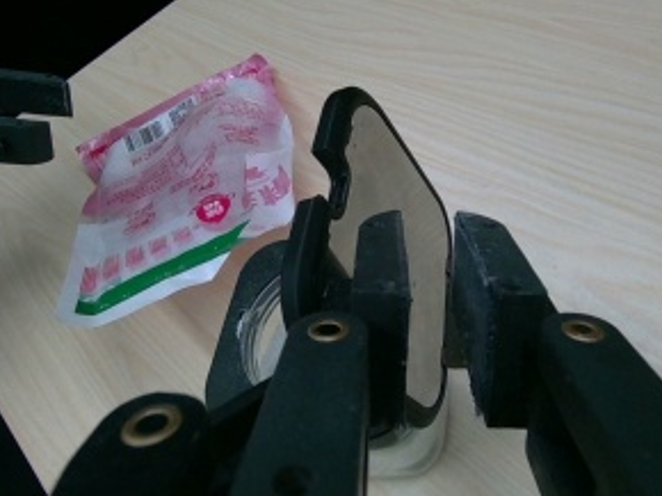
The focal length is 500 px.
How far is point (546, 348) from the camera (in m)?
0.069
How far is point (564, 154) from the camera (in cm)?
29.3
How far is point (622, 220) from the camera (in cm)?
26.1
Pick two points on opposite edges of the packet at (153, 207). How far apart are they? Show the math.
Actual size ≈ 13.7 cm
Edges: (74, 248), (291, 136)
Size in the image = √((291 − 74)² + (248 − 136)²) = 244 px
